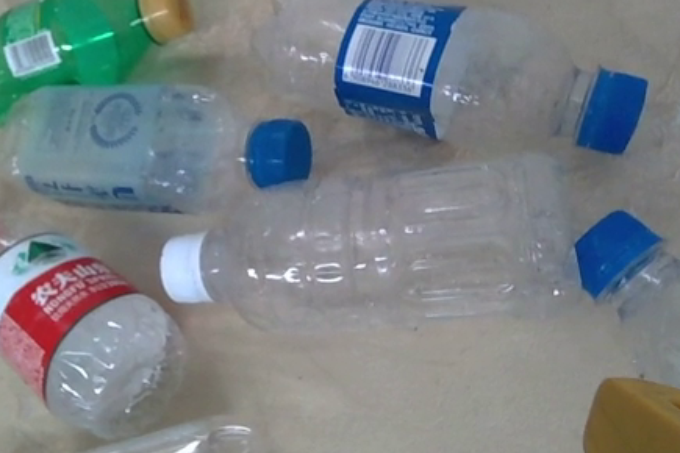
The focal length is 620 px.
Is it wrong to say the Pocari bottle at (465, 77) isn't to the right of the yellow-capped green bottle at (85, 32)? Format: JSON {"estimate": "yes"}
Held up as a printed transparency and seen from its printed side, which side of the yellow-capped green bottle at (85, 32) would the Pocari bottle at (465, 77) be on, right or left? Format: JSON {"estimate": "right"}
